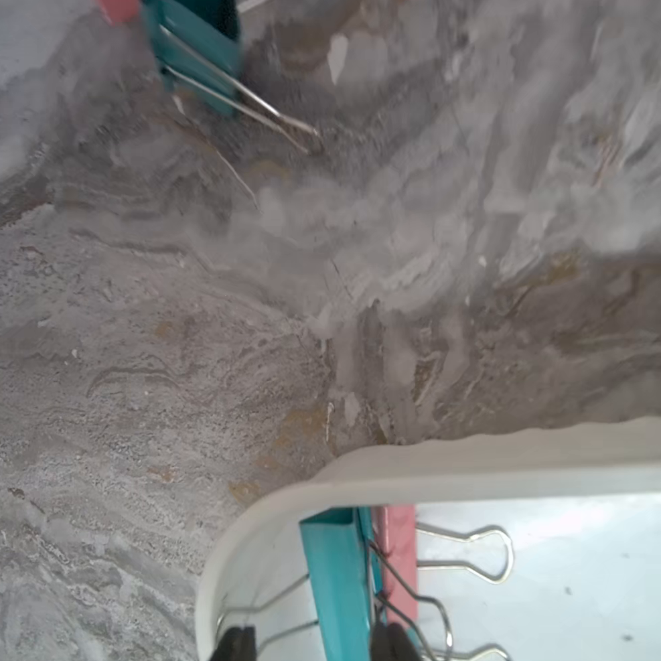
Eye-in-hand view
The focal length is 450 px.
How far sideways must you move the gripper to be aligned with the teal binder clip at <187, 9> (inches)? left: 1.2
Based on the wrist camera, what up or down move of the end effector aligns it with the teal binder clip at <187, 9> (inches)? up: 4.6
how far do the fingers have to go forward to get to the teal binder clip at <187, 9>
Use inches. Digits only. 3.1
